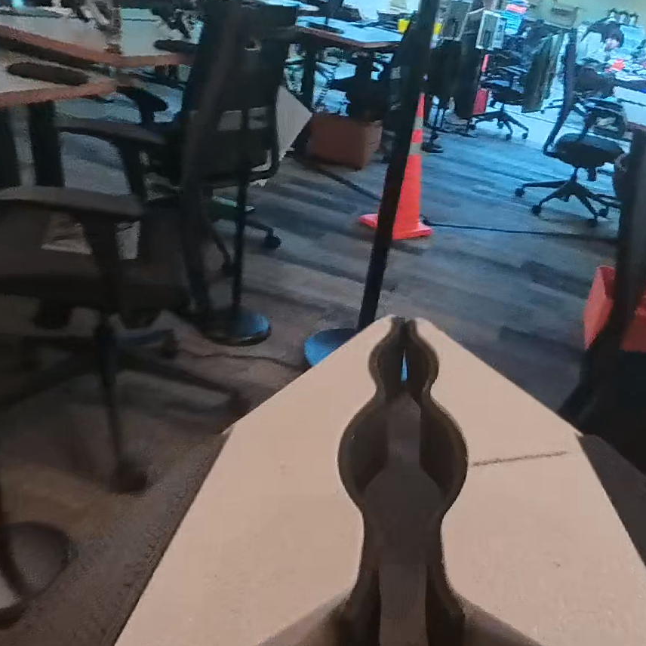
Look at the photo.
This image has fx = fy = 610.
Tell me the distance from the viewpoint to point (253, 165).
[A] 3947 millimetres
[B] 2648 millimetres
[B]

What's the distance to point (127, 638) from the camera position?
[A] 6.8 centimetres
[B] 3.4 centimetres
[A]

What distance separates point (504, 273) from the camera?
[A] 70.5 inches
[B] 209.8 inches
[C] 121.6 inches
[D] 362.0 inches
[C]

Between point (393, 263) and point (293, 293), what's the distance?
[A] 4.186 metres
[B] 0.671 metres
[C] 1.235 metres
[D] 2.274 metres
[B]

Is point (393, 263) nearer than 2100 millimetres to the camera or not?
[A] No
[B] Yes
[A]

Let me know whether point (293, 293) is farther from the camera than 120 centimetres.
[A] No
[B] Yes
[B]

